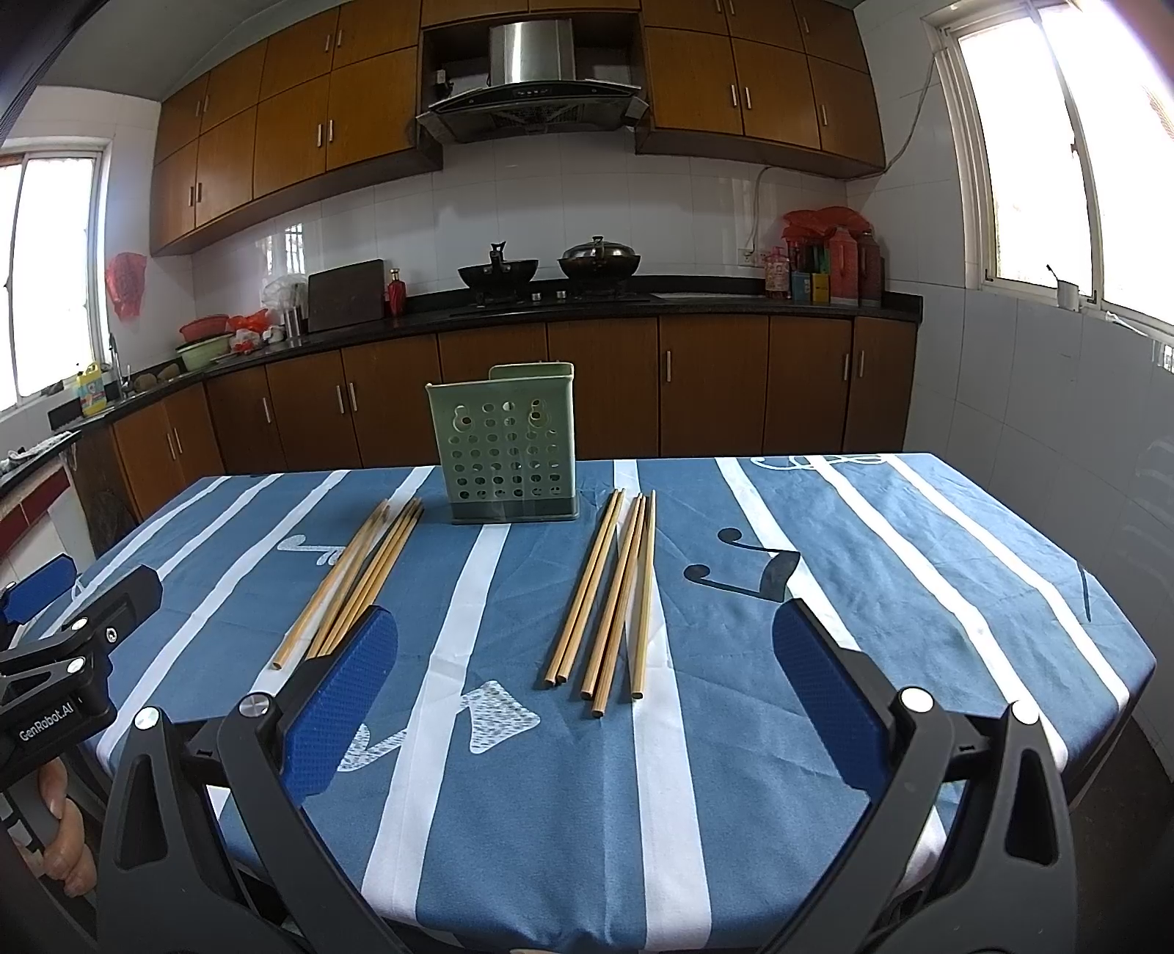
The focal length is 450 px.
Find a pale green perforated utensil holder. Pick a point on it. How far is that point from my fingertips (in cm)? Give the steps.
Where the fingertips would meet: at (590, 601), depth ≈ 12.9 cm
Pale green perforated utensil holder: at (507, 428), depth ≈ 41.4 cm
Ahead = object depth - fingertip depth = 41.4 - 12.9 = 28.5 cm
Right of the fingertips ≈ -7.4 cm
Down from the fingertips ≈ -8.1 cm
Total distance = sqrt(ahead^2 + right^2 + down^2) = sqrt(28.5^2 + (-7.4)^2 + (-8.1)^2) = 30.5 cm
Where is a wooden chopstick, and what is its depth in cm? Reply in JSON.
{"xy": [585, 594], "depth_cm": 33.9}
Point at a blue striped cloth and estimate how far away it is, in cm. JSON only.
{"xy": [486, 813], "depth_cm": 18.1}
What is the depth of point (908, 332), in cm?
152.3
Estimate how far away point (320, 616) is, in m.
0.319
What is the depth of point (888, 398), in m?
1.637
